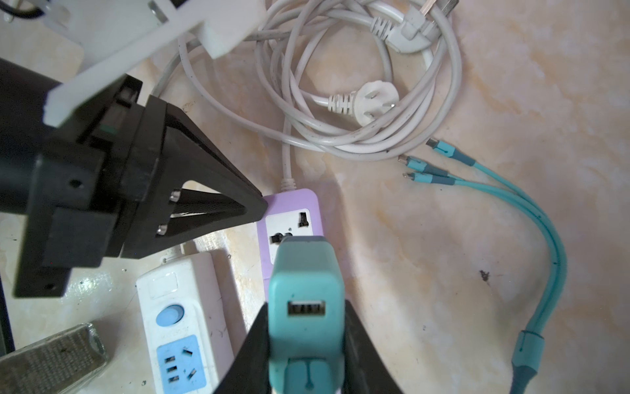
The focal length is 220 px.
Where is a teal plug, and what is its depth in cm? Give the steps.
Pixel: (307, 290)
Opposite edges: (268, 315), (344, 315)
Apparent size = 344 - 268 = 76 px
True size ≈ 2.5 cm
Depth = focal length · true size / apparent size = 220 · 2.5 / 76 = 7.2 cm
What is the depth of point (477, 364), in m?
0.163
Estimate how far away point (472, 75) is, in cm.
18.9
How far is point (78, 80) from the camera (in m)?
0.069
